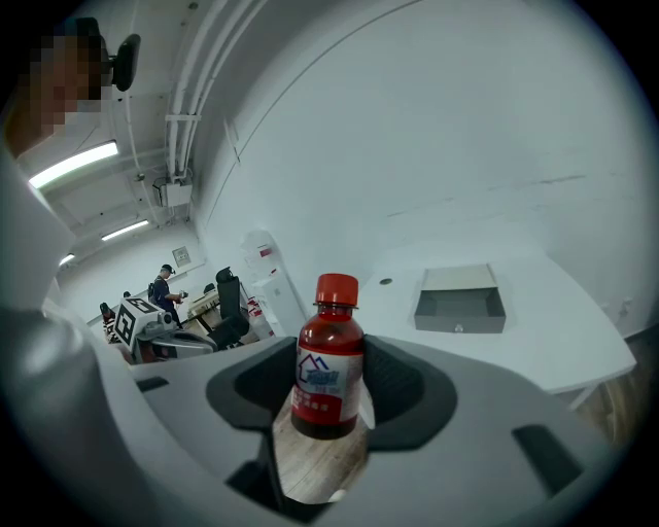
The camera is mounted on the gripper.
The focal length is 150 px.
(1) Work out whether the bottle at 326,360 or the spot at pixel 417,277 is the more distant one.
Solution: the spot at pixel 417,277
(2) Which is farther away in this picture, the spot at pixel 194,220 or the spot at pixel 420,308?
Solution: the spot at pixel 194,220
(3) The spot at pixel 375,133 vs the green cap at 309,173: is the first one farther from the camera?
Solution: I can't tell, because I don't see any green cap.
